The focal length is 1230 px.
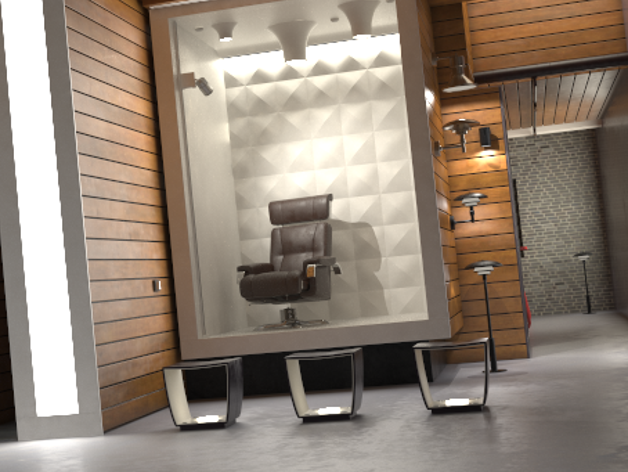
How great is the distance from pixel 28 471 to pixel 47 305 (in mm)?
1633

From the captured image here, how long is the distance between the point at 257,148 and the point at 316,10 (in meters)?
1.69

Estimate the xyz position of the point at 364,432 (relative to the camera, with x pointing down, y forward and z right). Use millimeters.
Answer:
(1040, 6538, 263)

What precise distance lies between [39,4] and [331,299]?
13.6 feet

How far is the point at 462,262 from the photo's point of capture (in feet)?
34.7

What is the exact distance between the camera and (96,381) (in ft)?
24.6

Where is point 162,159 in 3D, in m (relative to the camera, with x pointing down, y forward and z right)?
(-0.59, 9.38, -1.17)

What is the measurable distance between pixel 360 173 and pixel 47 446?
4429 millimetres

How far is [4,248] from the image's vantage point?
7616 mm

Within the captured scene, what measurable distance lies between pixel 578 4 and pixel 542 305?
715 centimetres

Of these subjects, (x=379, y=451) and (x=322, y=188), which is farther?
(x=322, y=188)

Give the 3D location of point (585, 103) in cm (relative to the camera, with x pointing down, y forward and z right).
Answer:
(-150, 1412, 305)

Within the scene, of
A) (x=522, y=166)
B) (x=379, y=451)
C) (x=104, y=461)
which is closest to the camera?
(x=379, y=451)

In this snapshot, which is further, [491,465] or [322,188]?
[322,188]

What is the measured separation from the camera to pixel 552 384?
26.9 ft

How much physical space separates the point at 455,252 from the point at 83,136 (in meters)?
3.97

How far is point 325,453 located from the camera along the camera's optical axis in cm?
589

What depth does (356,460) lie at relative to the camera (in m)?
5.58

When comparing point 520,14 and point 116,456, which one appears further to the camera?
point 520,14

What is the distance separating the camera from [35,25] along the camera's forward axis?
761 centimetres

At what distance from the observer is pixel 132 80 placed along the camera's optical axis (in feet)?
28.9

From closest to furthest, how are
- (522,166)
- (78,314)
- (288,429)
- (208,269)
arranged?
1. (288,429)
2. (78,314)
3. (208,269)
4. (522,166)

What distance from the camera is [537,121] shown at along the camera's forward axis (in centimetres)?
1545
